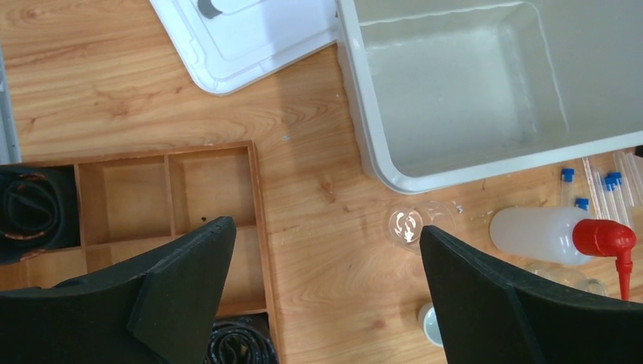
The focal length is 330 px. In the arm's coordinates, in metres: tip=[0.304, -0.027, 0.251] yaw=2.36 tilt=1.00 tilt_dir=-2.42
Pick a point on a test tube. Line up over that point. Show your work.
Test tube: pixel (568, 171)
Going straight down, the gripper lands at: (305, 226)
Offset right in the picture ≈ 0.341 m
Offset up in the picture ≈ 0.076 m
Picture right, in the arm's axes = (cos(yaw), sin(yaw)) = (cos(2.36), sin(2.36)) = (-0.710, 0.704)
Picture up, in the arm's axes = (-sin(yaw), cos(yaw)) = (-0.704, -0.710)
Move = offset right × picture right + offset up × picture up = 0.341 × (-0.710, 0.704) + 0.076 × (-0.704, -0.710) = (-0.296, 0.186) m
Goal = tip + move = (0.304, -0.027) + (-0.296, 0.186) = (0.008, 0.159) m
Distance to move = √((-0.296)² + 0.186²) = 0.350 m
Lined up to begin with (within 0.02 m)? 0.350 ≥ 0.02, so no
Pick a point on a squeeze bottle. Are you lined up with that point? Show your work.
Squeeze bottle: pixel (552, 234)
Going straight down, the gripper lands at: (305, 226)
Offset right in the picture ≈ 0.238 m
Offset up in the picture ≈ -0.004 m
Picture right, in the arm's axes = (cos(yaw), sin(yaw)) = (cos(2.36), sin(2.36)) = (-0.710, 0.704)
Picture up, in the arm's axes = (-sin(yaw), cos(yaw)) = (-0.704, -0.710)
Move = offset right × picture right + offset up × picture up = 0.238 × (-0.710, 0.704) + (-0.004) × (-0.704, -0.710) = (-0.166, 0.170) m
Goal = tip + move = (0.304, -0.027) + (-0.166, 0.170) = (0.138, 0.143) m
Distance to move = √((-0.166)² + 0.170²) = 0.238 m
Lined up (within 0.02 m)? 0.238 ≥ 0.02, so no
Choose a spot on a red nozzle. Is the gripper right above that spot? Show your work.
Red nozzle: pixel (603, 238)
Going straight down, the gripper lands at: (305, 226)
Offset right in the picture ≈ 0.250 m
Offset up in the picture ≈ -0.007 m
Picture right, in the arm's axes = (cos(yaw), sin(yaw)) = (cos(2.36), sin(2.36)) = (-0.710, 0.704)
Picture up, in the arm's axes = (-sin(yaw), cos(yaw)) = (-0.704, -0.710)
Move = offset right × picture right + offset up × picture up = 0.250 × (-0.710, 0.704) + (-0.007) × (-0.704, -0.710) = (-0.173, 0.181) m
Goal = tip + move = (0.304, -0.027) + (-0.173, 0.181) = (0.131, 0.154) m
Distance to move = √((-0.173)² + 0.181²) = 0.250 m
Lined up (within 0.02 m)? 0.250 ≥ 0.02, so no
